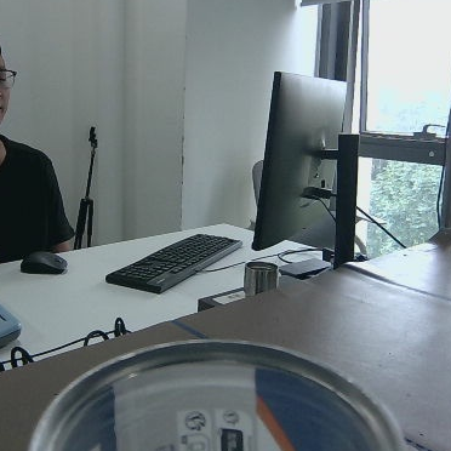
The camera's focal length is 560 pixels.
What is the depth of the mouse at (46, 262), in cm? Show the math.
Real size: about 10.0 cm
Endpoints: (22, 262), (67, 262)
Size in the image = 67 - 22 = 45 px
Distance from the camera = focal length * real size / size in the image = 560 * 10.0 / 45 = 124.4 cm
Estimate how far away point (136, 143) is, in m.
2.624
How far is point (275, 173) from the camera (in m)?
0.998
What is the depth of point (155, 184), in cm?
255.5
